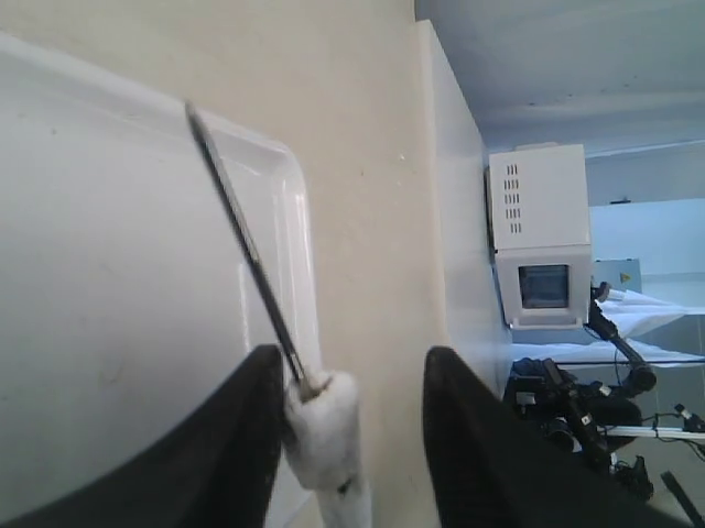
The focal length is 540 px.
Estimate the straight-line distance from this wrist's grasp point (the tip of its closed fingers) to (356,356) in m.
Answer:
0.299

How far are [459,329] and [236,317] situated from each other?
65.3 cm

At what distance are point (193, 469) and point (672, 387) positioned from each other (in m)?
5.188

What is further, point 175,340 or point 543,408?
point 543,408

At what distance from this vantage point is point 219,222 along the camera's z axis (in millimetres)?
249

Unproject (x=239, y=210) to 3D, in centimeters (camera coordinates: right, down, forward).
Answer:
(-5.5, -1.4, 26.6)

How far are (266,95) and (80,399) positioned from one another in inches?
7.87

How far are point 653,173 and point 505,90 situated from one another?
2496 millimetres

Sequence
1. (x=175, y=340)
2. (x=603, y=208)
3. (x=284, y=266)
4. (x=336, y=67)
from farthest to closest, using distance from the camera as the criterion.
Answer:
(x=603, y=208)
(x=336, y=67)
(x=284, y=266)
(x=175, y=340)

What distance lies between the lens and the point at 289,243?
0.308 m

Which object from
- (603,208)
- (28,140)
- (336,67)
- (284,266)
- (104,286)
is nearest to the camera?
(28,140)

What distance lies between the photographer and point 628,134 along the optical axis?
1.878m

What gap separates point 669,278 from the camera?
464.5 centimetres

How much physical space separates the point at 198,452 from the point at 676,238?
518.5 centimetres

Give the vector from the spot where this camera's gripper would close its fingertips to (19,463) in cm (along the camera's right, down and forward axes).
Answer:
(-9.1, 2.8, 2.7)

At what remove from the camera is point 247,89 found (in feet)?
0.961

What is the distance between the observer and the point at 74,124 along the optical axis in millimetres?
176

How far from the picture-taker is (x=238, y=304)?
256 mm

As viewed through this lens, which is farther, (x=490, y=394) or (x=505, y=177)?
(x=505, y=177)

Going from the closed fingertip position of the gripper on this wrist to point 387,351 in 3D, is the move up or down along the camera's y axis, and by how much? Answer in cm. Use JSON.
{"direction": "down", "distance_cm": 7.1}

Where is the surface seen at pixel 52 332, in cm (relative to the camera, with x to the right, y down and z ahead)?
(-8.8, 2.8, 16.1)

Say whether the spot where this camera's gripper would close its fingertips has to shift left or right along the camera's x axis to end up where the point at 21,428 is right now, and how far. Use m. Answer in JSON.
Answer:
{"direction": "left", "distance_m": 0.091}

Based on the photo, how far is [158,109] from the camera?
207mm

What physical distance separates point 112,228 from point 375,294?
12.18 inches

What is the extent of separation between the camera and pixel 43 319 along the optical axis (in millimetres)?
158

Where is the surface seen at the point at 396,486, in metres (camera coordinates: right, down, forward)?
(0.039, 0.216, 0.475)
